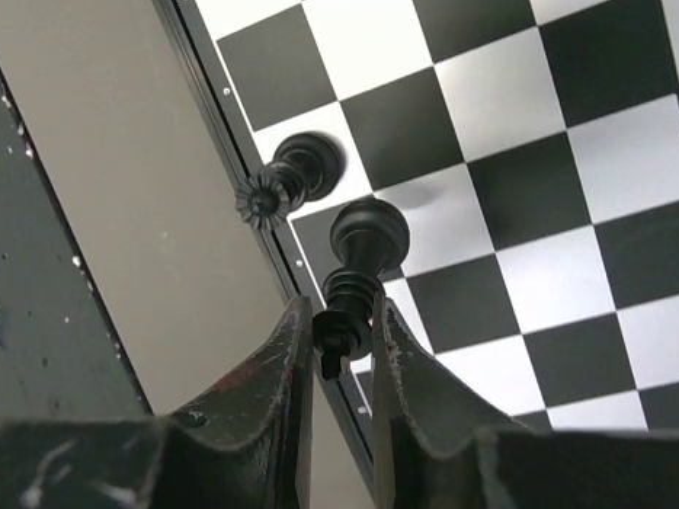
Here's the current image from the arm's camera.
I need to know: is the spot at pixel (595,3) over 350mm from the camera? (yes/no) -> No
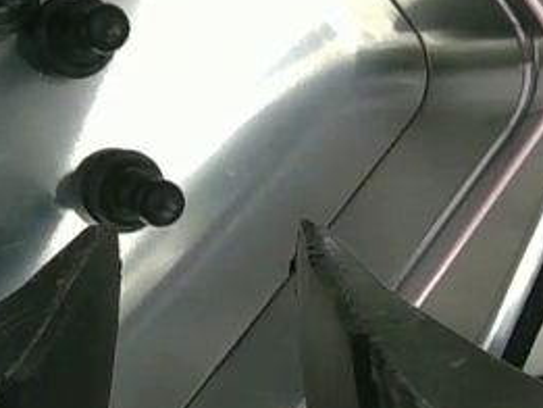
I need to know: is the spot at pixel (421,296) over 100mm from the camera? (yes/no) -> Yes
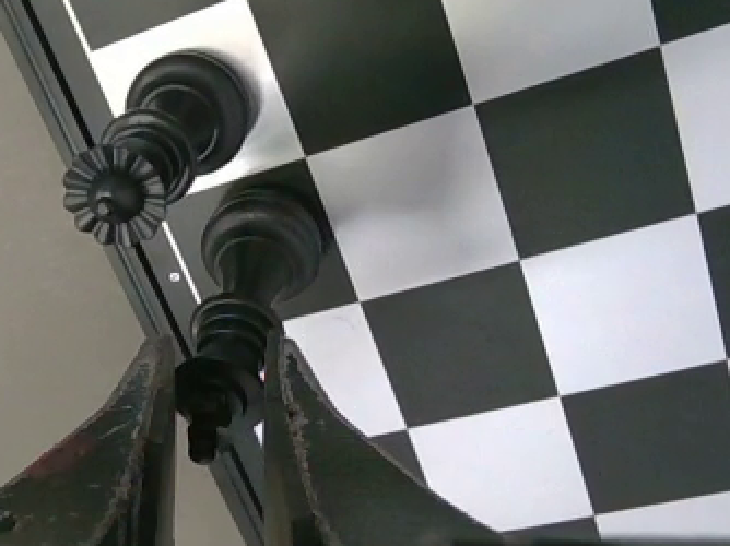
I need to know: is the spot at pixel (466,40) over 400mm from the camera? (yes/no) -> No
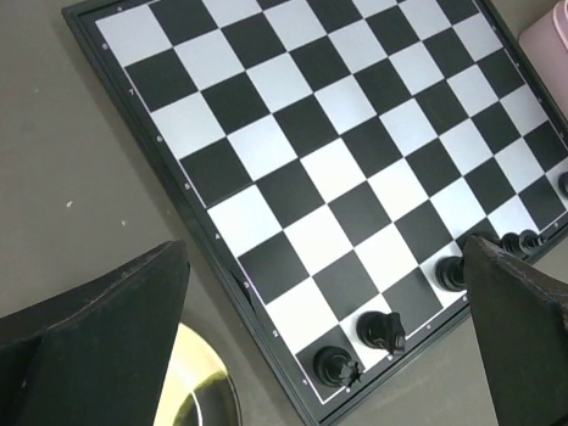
I need to know: is the spot at pixel (549,244) over 220mm from the camera? (yes/no) -> Yes
